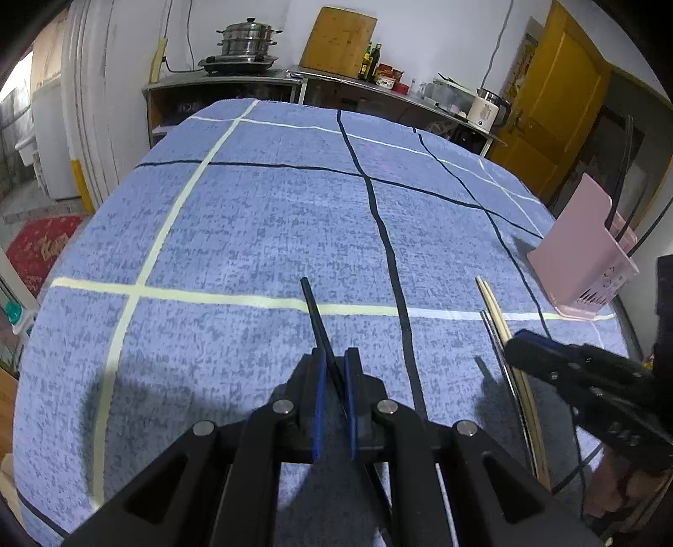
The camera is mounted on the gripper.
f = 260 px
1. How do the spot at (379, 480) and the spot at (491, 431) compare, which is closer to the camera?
The spot at (379, 480).
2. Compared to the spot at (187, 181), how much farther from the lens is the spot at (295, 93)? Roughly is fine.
About 26 in.
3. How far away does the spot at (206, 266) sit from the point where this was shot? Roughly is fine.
About 6 in.
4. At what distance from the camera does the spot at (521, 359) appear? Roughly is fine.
About 5 in.
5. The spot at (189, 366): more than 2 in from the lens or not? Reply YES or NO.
YES.
